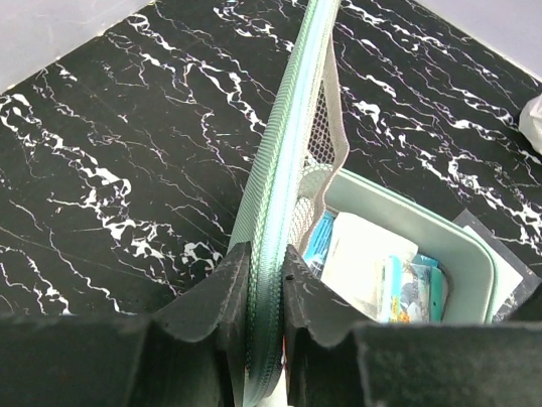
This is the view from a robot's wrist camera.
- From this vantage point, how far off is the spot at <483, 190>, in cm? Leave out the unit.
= 52.3
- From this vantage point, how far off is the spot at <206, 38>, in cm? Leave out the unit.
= 56.9
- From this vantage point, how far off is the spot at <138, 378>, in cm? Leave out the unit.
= 3.4
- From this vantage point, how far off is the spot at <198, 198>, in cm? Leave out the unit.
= 46.2
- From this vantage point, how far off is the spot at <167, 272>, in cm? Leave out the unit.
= 42.1
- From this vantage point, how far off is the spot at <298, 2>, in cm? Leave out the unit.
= 63.0
